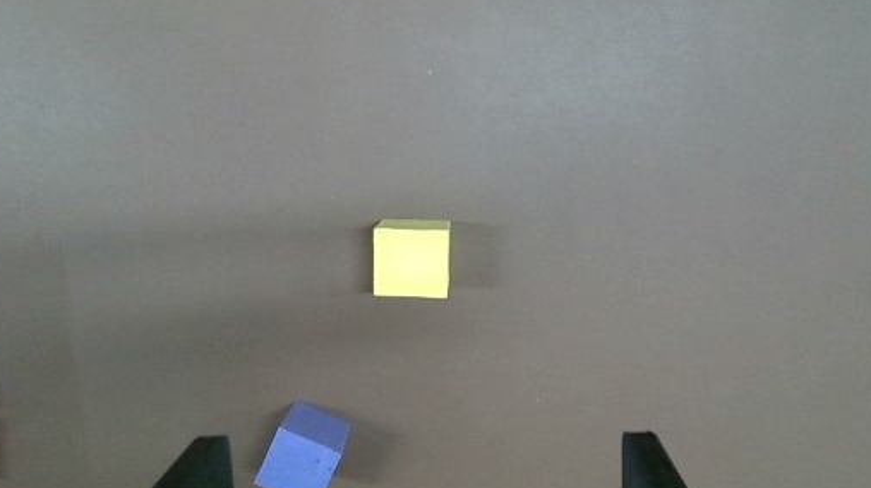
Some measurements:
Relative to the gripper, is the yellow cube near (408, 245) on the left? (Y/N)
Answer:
Y
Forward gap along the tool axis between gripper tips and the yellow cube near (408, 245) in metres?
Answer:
0.399 metres
